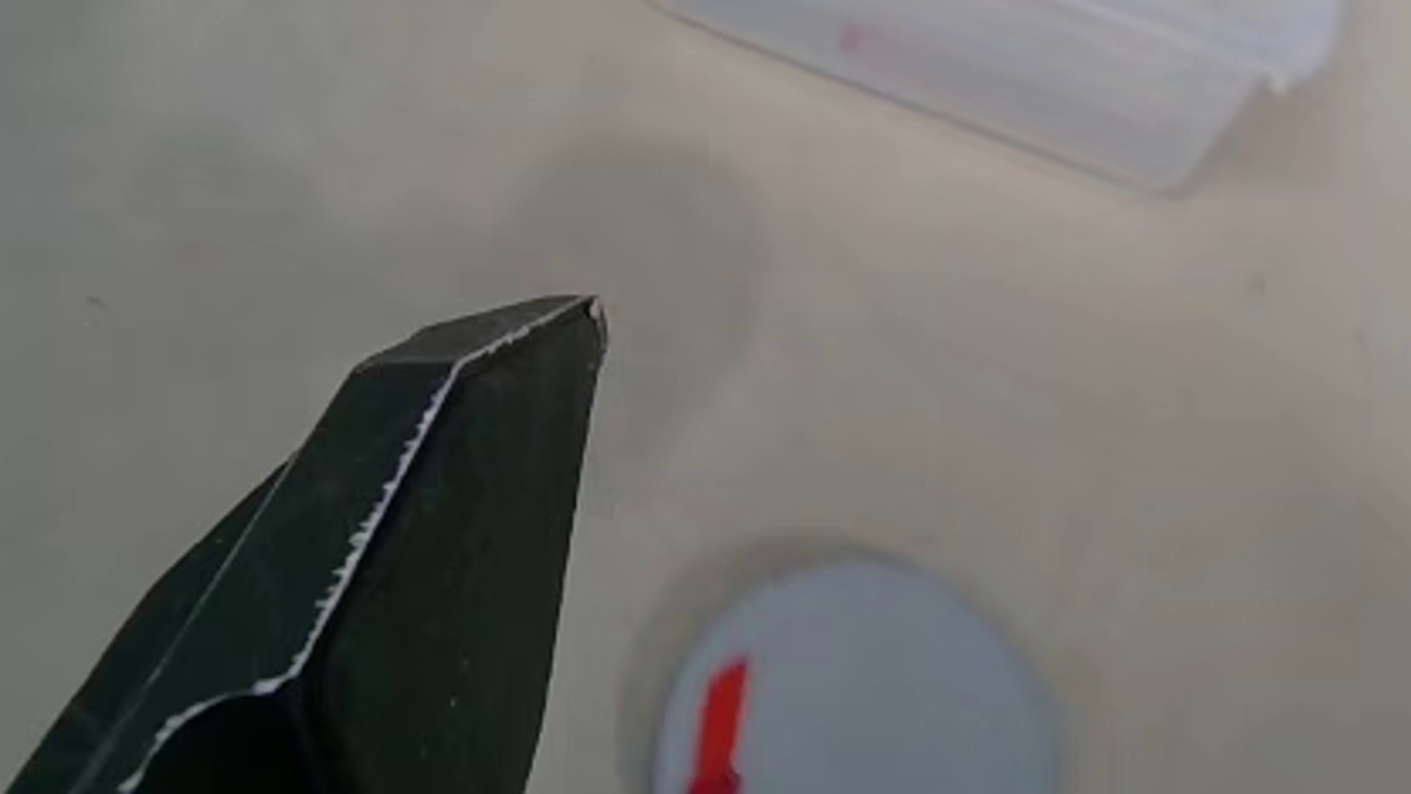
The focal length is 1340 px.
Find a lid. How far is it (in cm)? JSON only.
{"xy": [849, 744], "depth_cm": 17.3}
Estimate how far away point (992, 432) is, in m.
0.203
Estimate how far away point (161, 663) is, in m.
0.058
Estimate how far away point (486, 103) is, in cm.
21.6
